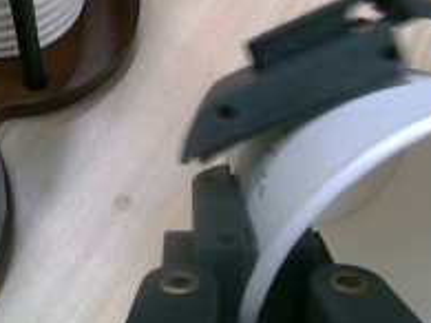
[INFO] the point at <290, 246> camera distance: 0.072 meters
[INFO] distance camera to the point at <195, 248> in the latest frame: 0.075 meters
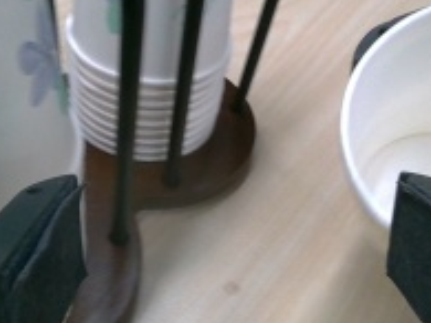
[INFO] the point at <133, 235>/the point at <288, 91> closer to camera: the point at <133, 235>
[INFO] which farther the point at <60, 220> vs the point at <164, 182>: the point at <164, 182>
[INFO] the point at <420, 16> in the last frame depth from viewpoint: 0.129 meters
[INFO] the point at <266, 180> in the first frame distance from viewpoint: 0.088 meters
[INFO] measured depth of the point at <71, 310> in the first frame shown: 0.153 meters
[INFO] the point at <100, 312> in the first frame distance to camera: 0.155 meters
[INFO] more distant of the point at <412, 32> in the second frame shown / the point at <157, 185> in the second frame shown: the point at <157, 185> in the second frame shown
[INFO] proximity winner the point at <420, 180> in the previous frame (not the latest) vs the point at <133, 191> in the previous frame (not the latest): the point at <420, 180> in the previous frame (not the latest)
